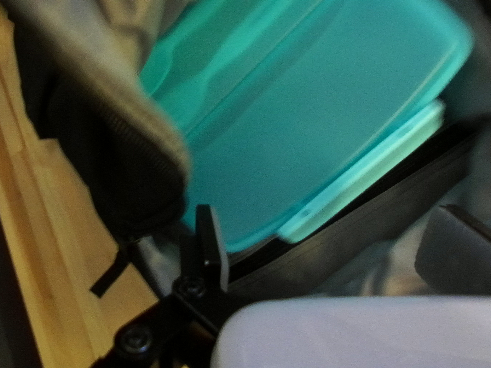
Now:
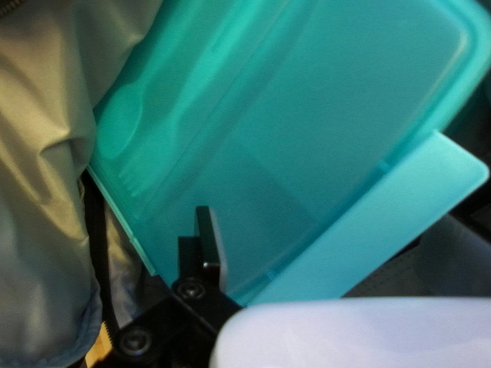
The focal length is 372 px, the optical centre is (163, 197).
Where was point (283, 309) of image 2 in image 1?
on the gripper
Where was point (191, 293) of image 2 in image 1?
on the gripper
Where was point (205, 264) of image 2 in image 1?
on the gripper
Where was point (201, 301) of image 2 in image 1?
on the gripper
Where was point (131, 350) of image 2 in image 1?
on the gripper
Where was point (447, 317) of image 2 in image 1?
on the gripper
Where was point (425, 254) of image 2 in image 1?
on the gripper
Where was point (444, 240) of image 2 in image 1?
on the gripper
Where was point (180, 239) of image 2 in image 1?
on the gripper
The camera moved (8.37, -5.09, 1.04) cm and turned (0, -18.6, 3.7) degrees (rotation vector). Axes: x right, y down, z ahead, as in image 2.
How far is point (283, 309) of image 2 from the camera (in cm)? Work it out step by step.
In image 1: it moves with the camera, so can't triangulate
Estimated depth ~ 7.9 cm
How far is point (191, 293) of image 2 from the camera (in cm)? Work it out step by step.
In image 1: it moves with the camera, so can't triangulate
Estimated depth ~ 10.5 cm
